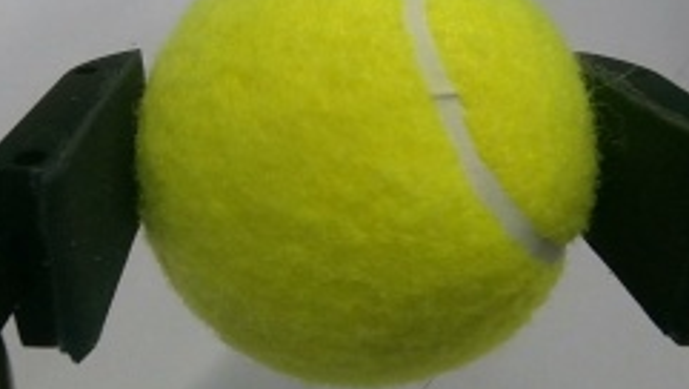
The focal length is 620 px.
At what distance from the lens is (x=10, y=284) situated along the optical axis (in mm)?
74

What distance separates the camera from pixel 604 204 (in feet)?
0.32

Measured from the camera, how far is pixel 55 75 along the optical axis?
22.3 cm

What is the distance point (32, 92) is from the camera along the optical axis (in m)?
0.22

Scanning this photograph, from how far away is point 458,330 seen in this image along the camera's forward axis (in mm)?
71

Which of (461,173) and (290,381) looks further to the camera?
(290,381)

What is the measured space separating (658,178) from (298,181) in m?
0.05

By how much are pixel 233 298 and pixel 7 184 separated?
1.13 inches

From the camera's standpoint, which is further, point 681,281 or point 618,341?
point 618,341

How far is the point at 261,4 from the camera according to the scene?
6.4cm

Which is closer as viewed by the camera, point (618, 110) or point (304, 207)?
point (304, 207)

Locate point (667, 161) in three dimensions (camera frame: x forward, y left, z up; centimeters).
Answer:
(8.2, -4.2, 0.4)

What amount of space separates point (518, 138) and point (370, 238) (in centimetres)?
1.8

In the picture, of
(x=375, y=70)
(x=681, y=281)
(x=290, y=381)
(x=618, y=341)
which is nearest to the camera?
(x=375, y=70)

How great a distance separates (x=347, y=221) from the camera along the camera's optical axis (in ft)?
0.20

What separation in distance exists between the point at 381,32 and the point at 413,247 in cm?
2.1

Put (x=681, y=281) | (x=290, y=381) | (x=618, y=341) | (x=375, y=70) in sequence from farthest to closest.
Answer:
1. (x=618, y=341)
2. (x=290, y=381)
3. (x=681, y=281)
4. (x=375, y=70)

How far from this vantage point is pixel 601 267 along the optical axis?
0.24 m

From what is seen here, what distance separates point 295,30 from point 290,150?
0.01 metres

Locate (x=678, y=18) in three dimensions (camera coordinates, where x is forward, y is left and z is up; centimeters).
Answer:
(30.7, -16.4, 8.7)

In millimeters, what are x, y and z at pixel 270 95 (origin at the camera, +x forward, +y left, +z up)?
(61, 7, 10)

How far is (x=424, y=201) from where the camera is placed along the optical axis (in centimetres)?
6.1

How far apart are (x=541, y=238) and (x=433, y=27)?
0.03 m
